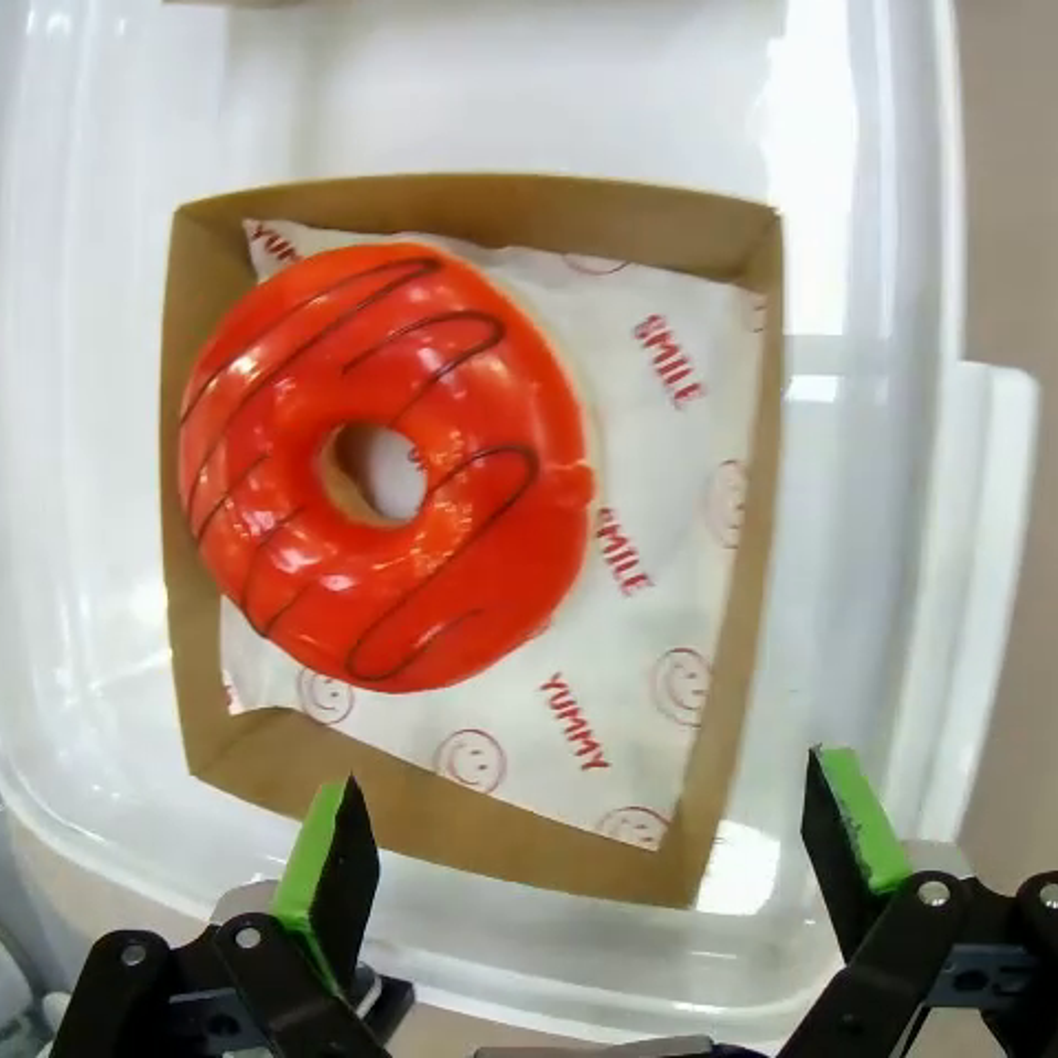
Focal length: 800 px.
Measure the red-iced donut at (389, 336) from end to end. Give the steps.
Real size ~ 9.0 cm
Endpoints: (280, 274), (489, 664)
Size in pixels = sqrt((489 - 280)**2 + (664 - 274)**2) = 442 px
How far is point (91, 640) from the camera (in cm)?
22.7
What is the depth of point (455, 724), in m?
0.193
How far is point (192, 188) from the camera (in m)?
0.182
